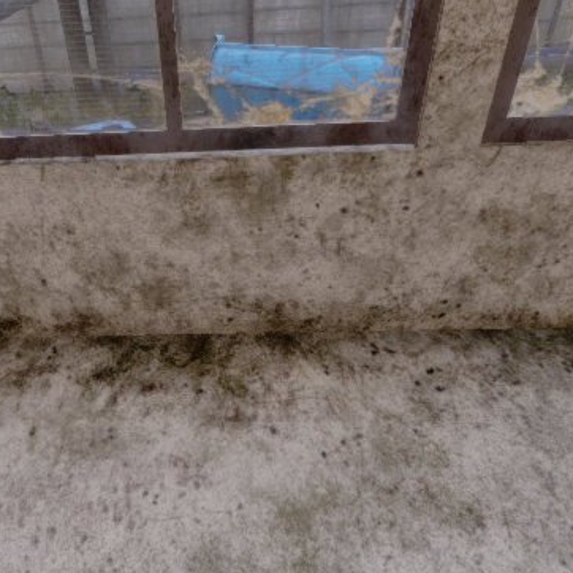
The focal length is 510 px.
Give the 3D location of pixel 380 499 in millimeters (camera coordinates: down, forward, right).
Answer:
(629, 1637, 263)

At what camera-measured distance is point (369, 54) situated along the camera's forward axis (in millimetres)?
13619

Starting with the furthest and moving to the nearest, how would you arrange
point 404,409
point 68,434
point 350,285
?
point 350,285 > point 404,409 > point 68,434

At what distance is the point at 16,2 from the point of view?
778cm

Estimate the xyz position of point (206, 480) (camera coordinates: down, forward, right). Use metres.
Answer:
(0.61, 1.63, -0.26)

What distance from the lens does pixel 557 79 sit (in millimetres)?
20679

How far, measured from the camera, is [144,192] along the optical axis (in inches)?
67.0

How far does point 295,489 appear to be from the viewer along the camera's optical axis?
5.35 feet

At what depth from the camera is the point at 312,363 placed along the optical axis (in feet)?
6.73

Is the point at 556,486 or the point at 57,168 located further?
the point at 556,486

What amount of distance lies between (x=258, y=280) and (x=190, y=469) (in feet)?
2.40

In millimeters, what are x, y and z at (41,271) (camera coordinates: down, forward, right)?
(-59, 1857, -962)

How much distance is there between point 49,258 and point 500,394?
5.67ft

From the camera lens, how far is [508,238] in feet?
6.55

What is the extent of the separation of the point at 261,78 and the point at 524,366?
1339cm

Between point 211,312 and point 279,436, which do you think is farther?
point 211,312

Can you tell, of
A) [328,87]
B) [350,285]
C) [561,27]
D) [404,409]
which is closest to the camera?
[404,409]

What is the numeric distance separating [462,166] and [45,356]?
1724mm

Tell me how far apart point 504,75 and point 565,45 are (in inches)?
949

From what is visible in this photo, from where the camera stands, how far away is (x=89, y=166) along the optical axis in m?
1.62

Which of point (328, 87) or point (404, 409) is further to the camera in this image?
point (328, 87)

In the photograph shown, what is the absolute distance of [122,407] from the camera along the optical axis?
1812 mm

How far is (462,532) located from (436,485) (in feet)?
0.47
